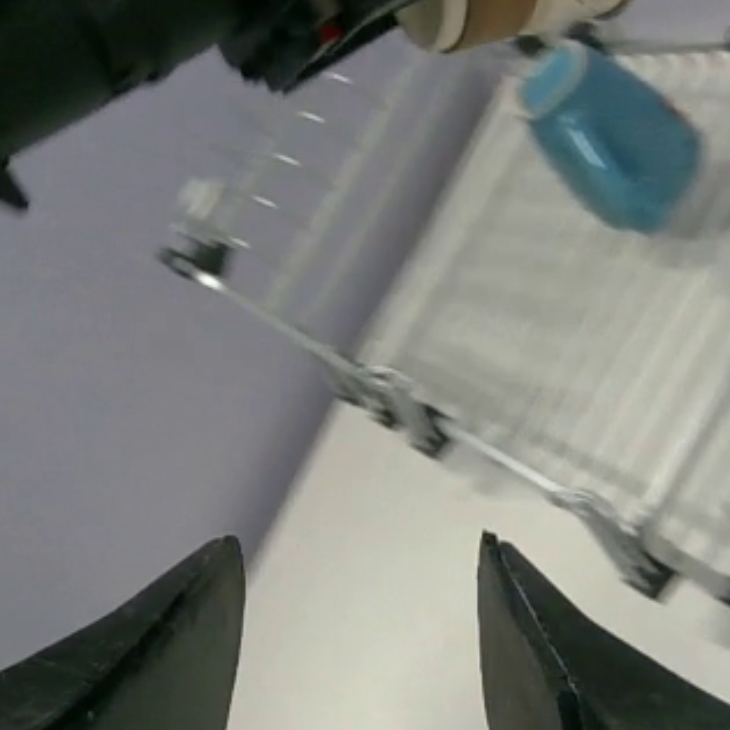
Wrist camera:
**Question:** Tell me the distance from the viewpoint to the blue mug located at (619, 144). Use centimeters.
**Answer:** 53.3 cm

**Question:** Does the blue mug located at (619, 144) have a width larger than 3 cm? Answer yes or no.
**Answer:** Yes

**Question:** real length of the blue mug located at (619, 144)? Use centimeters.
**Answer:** 12.0 cm

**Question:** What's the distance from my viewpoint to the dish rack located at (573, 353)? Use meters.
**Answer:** 0.651 m

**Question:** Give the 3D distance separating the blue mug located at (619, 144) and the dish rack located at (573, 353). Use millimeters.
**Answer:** 162 mm

